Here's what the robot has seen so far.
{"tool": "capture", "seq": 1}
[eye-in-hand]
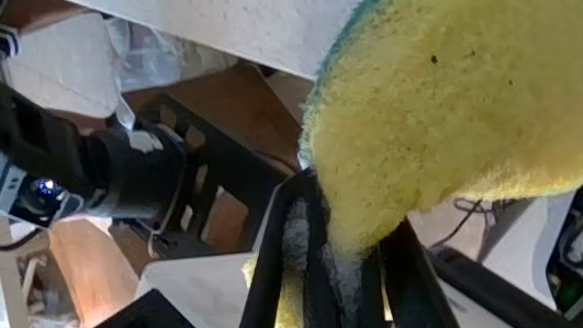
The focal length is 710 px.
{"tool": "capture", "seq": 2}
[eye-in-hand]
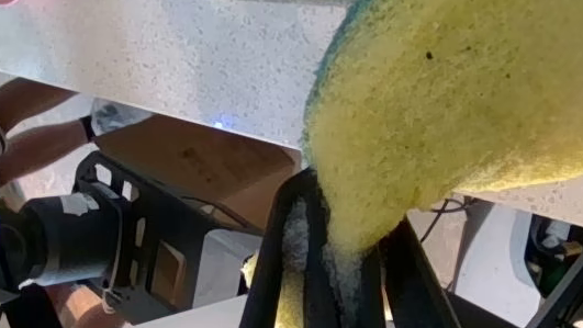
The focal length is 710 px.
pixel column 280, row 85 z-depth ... 46 centimeters
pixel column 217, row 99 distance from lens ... 52 centimeters
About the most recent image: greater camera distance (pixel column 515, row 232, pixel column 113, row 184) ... Pixel column 515, row 232
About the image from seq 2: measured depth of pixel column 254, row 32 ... 46 centimeters
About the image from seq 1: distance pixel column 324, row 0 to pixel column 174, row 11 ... 19 centimeters
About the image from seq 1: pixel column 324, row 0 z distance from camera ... 51 centimeters
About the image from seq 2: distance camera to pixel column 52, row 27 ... 67 centimeters
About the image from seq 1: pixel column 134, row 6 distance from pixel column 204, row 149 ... 15 centimeters
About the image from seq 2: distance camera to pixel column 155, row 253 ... 67 centimeters
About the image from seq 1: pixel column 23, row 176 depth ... 53 centimeters
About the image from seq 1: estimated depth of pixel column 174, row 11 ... 65 centimeters
